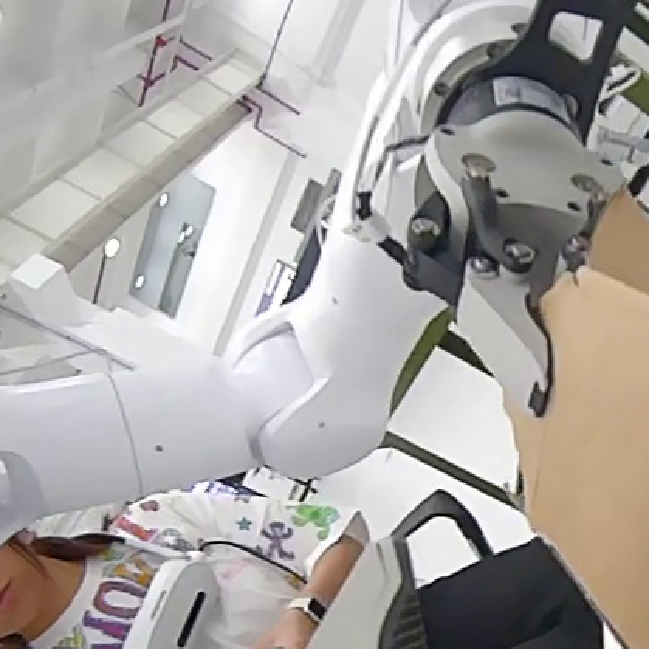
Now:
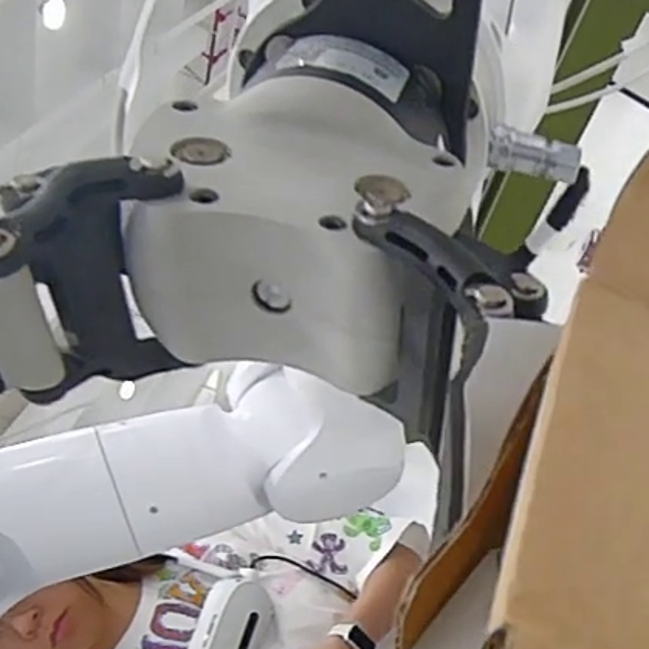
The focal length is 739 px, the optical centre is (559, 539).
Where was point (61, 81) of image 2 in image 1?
out of view
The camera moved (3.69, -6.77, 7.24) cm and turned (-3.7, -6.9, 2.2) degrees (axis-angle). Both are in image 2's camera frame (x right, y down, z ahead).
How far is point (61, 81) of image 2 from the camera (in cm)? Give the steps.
Same point in image 1: out of view, so can't triangulate
Depth by eye: about 505.7 cm
